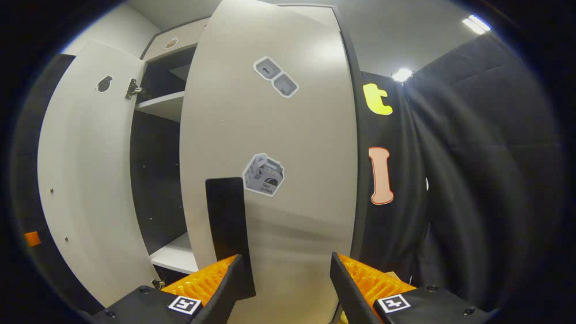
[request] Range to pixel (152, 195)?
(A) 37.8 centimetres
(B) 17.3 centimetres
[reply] (A)
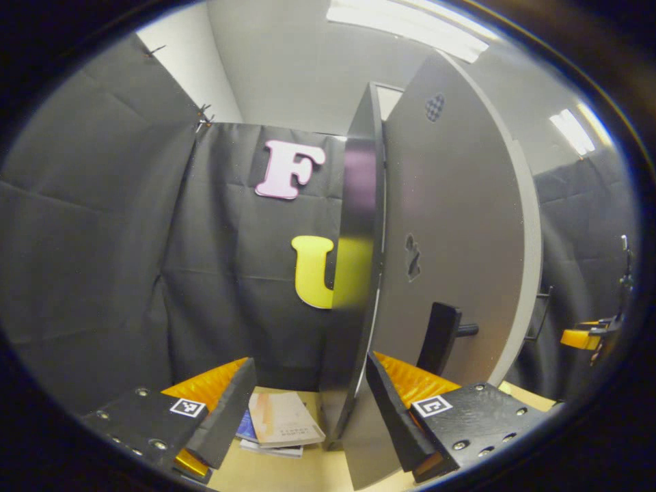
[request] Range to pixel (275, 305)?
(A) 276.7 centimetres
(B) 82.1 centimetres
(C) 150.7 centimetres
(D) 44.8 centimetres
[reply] (B)
